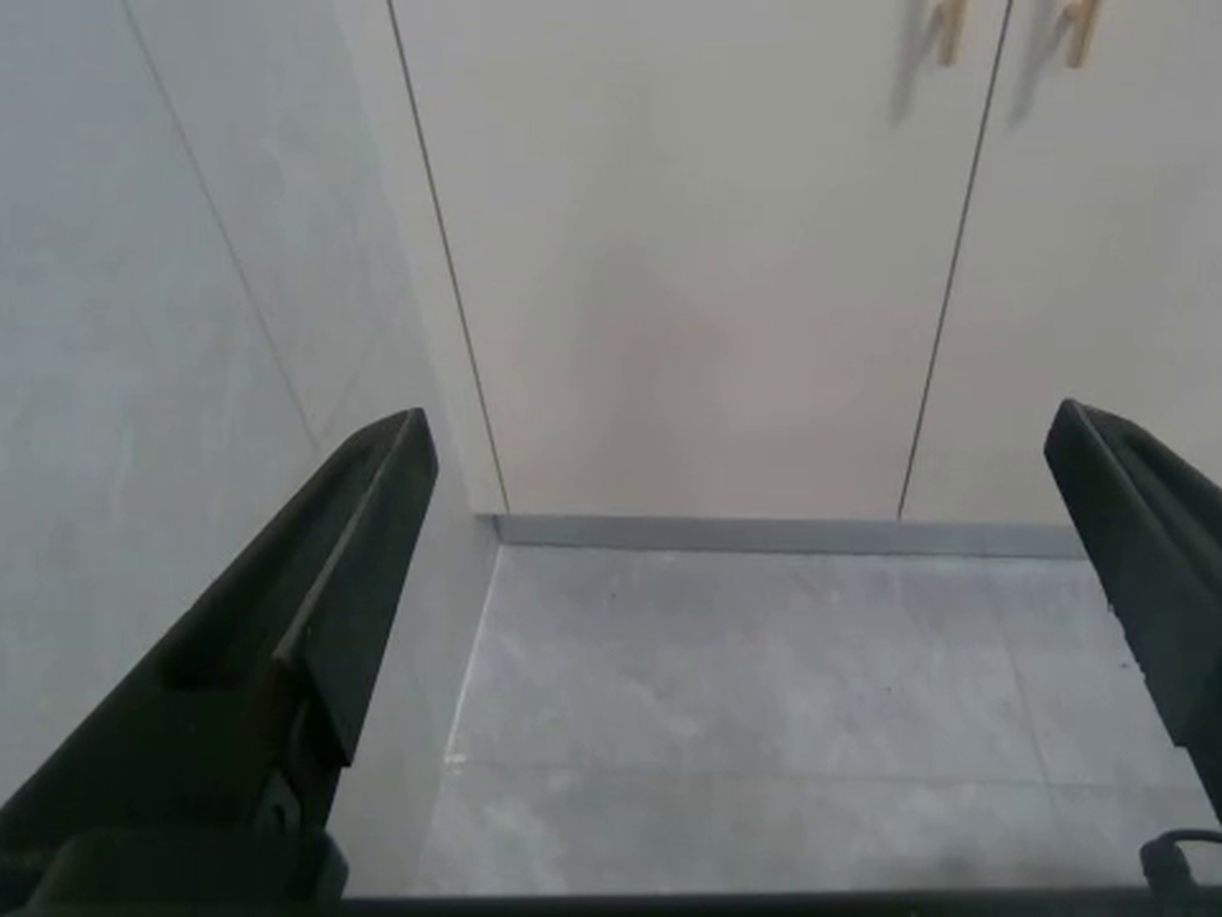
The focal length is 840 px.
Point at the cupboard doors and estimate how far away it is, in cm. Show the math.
Pixel: (714, 227)
Edges: (451, 259), (948, 259)
Span in pixels = 948 − 451 = 497 px
Actual span ≈ 38.2 cm
Depth = focal length × actual span / span in pixels = 840 × 38.2 / 497 = 64.6 cm
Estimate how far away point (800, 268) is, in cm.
64.8
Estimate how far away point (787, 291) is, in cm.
66.2
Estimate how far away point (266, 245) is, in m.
0.460
